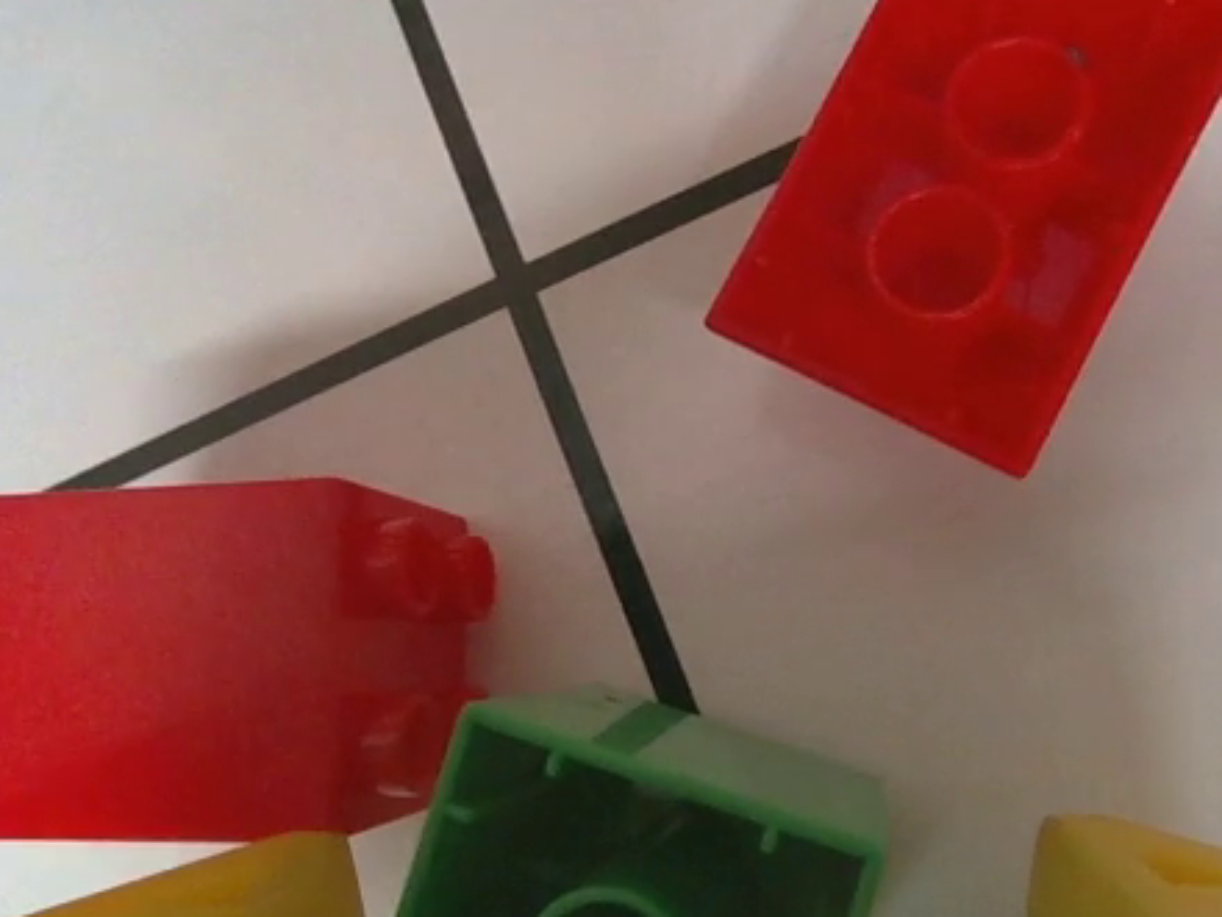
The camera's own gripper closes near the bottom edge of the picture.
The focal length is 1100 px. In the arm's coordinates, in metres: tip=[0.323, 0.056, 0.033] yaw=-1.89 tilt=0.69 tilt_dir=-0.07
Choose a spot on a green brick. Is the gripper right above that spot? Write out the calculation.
Green brick: pixel (626, 915)
Where the gripper would land: (689, 886)
Gap right in the image ≈ -0.003 m
Gap up in the image ≈ 0.000 m
Image right, in the arm's axes = (cos(yaw), sin(yaw)) = (cos(-1.89), sin(-1.89)) = (-0.314, -0.949)
Image up, in the arm's axes = (-sin(yaw), cos(yaw)) = (0.949, -0.314)
Move = gap right × image right + gap up × image up = -0.003 × (-0.314, -0.949) + 0.000 × (0.949, -0.314) = (0.001, 0.003) m
Target = tip + move = (0.323, 0.056) + (0.001, 0.003) = (0.324, 0.059) m
Distance to move = √(0.001² + 0.003²) = 0.003 m
Lined up (within 0.02 m)? 0.003 < 0.02, so yes
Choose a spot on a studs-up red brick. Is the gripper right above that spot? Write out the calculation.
Studs-up red brick: pixel (987, 179)
Where the gripper would land: (689, 886)
Gap right in the image ≈ 0.028 m
Gap up in the image ≈ 0.062 m
Image right, in the arm's axes = (cos(yaw), sin(yaw)) = (cos(-1.89), sin(-1.89)) = (-0.314, -0.949)
Image up, in the arm's axes = (-sin(yaw), cos(yaw)) = (0.949, -0.314)
Move = gap right × image right + gap up × image up = 0.028 × (-0.314, -0.949) + 0.062 × (0.949, -0.314) = (0.050, -0.046) m
Target = tip + move = (0.323, 0.056) + (0.050, -0.046) = (0.373, 0.010) m
Distance to move = √(0.050² + (-0.046)²) = 0.068 m
Lined up (within 0.02 m)? 0.068 ≥ 0.02, so no
